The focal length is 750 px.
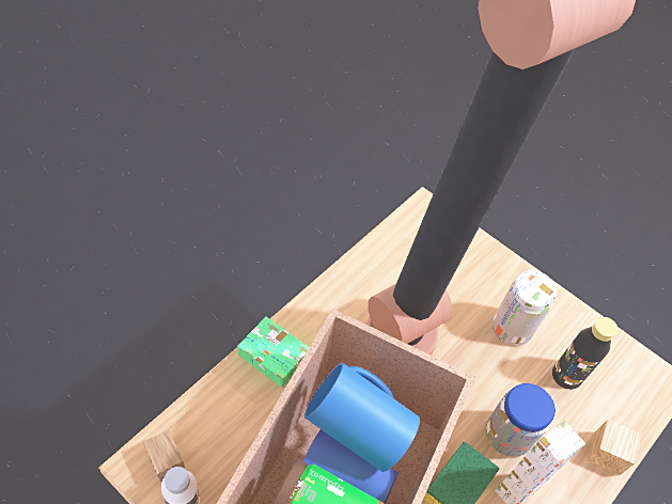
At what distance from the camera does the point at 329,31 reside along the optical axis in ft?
8.282

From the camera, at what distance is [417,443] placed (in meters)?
1.045

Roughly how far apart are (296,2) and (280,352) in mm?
1819

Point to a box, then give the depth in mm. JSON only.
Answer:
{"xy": [272, 351], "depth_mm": 1078}

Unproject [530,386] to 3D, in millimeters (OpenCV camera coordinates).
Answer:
(260, 179, 1000)

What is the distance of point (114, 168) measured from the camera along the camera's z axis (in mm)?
2109

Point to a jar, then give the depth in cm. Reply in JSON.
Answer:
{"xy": [524, 308], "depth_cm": 107.0}

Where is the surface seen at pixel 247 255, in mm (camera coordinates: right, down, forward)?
(-235, 10, 1979)

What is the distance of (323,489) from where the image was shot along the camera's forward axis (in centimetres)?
82.8

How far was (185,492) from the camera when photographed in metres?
0.904

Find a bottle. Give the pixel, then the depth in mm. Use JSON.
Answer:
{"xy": [181, 492], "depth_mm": 898}

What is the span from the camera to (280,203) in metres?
2.089

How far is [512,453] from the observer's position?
103.4cm

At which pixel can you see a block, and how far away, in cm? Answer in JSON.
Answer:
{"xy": [162, 454], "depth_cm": 97.0}

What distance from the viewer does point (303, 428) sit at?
1.042m

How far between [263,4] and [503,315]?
5.919 feet
